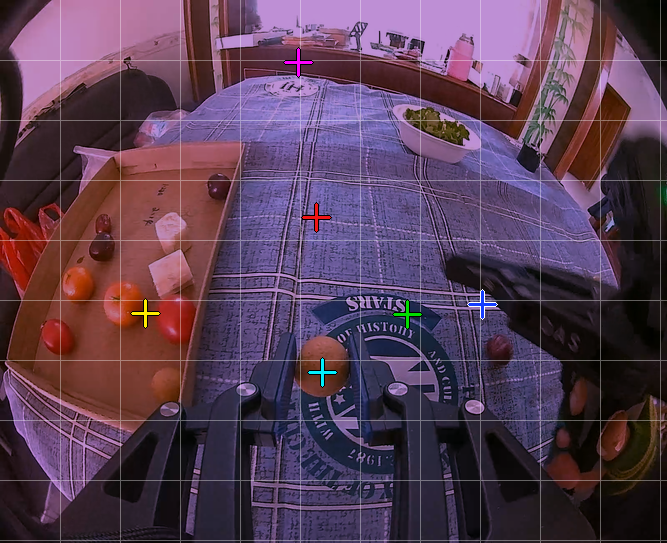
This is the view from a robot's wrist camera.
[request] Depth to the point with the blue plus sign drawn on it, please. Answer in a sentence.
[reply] The camera's distance to the point with the blue plus sign drawn on it comes out to 20.8 centimetres.
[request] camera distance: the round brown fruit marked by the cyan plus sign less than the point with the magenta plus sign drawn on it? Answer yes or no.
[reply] yes
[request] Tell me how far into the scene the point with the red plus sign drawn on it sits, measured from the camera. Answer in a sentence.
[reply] The point with the red plus sign drawn on it is at a depth of 25.2 centimetres.
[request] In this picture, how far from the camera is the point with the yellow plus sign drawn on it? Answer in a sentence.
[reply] The point with the yellow plus sign drawn on it lies at roughly 17.2 centimetres from the camera.
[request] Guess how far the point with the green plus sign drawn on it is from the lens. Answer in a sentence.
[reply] The point with the green plus sign drawn on it sits 19.9 centimetres from the camera.
